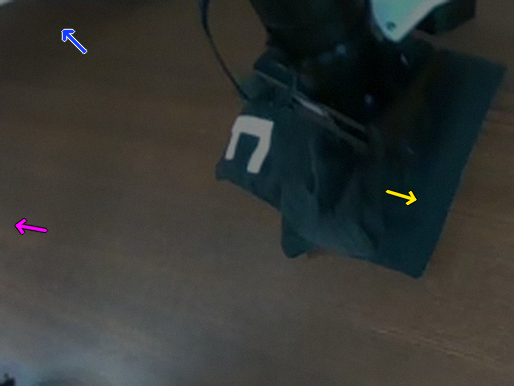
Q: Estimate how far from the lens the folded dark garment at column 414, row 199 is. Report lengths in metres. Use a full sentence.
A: The folded dark garment at column 414, row 199 lies at roughly 0.522m from the camera.
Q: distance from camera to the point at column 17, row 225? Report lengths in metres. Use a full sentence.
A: The estimated depth of the point at column 17, row 225 from the camera is 0.767m.
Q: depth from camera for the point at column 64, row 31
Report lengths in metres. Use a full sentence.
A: The point at column 64, row 31 lies at roughly 0.854m from the camera.
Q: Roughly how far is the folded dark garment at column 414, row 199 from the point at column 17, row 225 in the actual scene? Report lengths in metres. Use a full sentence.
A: A string stretched from the folded dark garment at column 414, row 199 to the point at column 17, row 225 would measure 0.442m.
